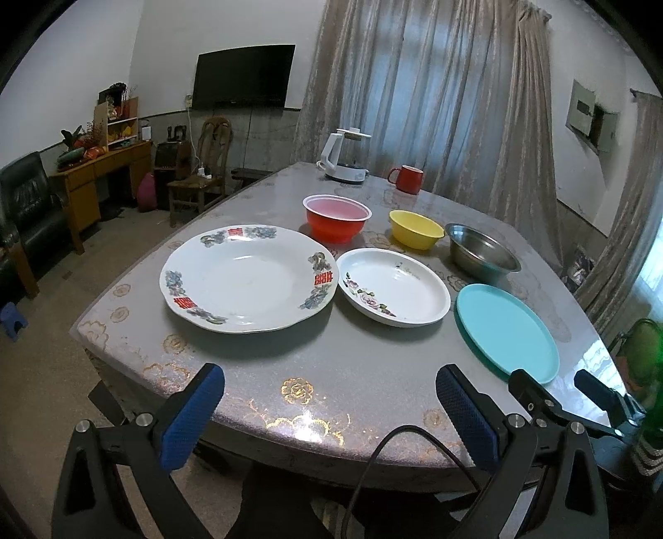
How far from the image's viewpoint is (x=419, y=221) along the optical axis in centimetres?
48.5

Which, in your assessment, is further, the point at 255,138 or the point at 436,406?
the point at 255,138

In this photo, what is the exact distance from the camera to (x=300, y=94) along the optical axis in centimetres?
160.1

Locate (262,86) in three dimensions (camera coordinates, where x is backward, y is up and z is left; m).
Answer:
(-1.570, 1.691, 0.560)

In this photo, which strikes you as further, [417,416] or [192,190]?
[192,190]

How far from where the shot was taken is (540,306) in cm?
38.3

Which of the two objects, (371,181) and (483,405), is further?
(371,181)

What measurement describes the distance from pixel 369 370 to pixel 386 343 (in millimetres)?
41

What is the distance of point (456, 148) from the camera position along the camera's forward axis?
1557 mm

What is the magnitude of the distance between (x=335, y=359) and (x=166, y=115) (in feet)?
9.625

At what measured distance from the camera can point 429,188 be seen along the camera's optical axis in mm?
1809

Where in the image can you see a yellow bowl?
(415, 229)

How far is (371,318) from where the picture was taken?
0.280 meters

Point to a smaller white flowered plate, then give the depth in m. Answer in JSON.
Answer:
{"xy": [393, 286], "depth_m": 0.327}

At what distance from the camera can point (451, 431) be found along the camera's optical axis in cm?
18.1

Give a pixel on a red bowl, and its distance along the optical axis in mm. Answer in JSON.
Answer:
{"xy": [336, 223], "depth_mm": 355}

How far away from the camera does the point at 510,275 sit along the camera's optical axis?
0.459m

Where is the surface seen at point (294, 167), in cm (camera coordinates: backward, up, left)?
(-80.8, 42.3, 12.2)

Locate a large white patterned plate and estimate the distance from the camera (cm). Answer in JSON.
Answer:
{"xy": [245, 278], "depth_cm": 29.8}

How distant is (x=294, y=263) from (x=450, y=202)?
77.9 cm

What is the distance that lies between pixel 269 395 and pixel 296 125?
214.4 centimetres
